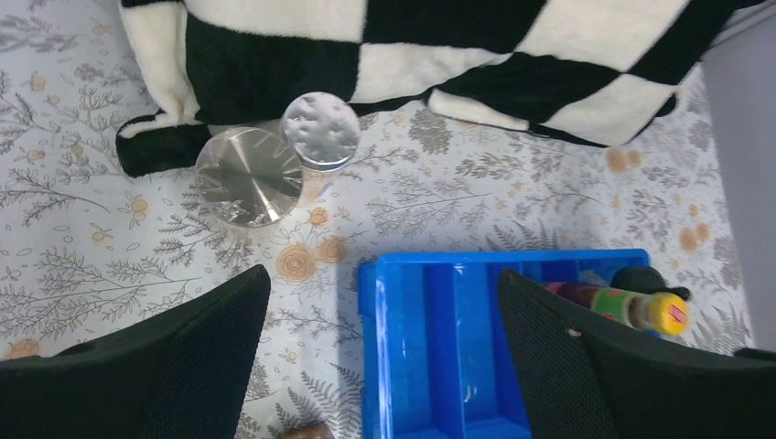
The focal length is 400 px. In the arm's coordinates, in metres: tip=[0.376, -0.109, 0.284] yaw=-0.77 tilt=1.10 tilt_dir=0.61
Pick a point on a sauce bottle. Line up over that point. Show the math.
Sauce bottle: pixel (655, 311)
Going straight down, the gripper lands at: (294, 290)
Error right in the image ≈ 0.262 m
Error up in the image ≈ -0.019 m
Image right, in the arm's axes = (cos(yaw), sin(yaw)) = (cos(-0.77), sin(-0.77)) = (0.718, -0.696)
Image up, in the arm's axes = (-sin(yaw), cos(yaw)) = (0.696, 0.718)
Move = error right × image right + error up × image up = 0.262 × (0.718, -0.696) + (-0.019) × (0.696, 0.718) = (0.175, -0.196) m
Target = tip + move = (0.376, -0.109) + (0.175, -0.196) = (0.551, -0.305) m
Distance to move = √(0.175² + (-0.196)²) = 0.263 m
Lined up before the move (within 0.02 m)? 0.263 ≥ 0.02, so no
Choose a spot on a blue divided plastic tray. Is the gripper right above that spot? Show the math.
Blue divided plastic tray: pixel (440, 389)
Going straight down, the gripper lands at: (294, 290)
Error right in the image ≈ 0.154 m
Error up in the image ≈ -0.103 m
Image right, in the arm's axes = (cos(yaw), sin(yaw)) = (cos(-0.77), sin(-0.77)) = (0.718, -0.696)
Image up, in the arm's axes = (-sin(yaw), cos(yaw)) = (0.696, 0.718)
Move = error right × image right + error up × image up = 0.154 × (0.718, -0.696) + (-0.103) × (0.696, 0.718) = (0.039, -0.181) m
Target = tip + move = (0.376, -0.109) + (0.039, -0.181) = (0.415, -0.290) m
Distance to move = √(0.039² + (-0.181)²) = 0.185 m
Lined up (within 0.02 m)? 0.185 ≥ 0.02, so no
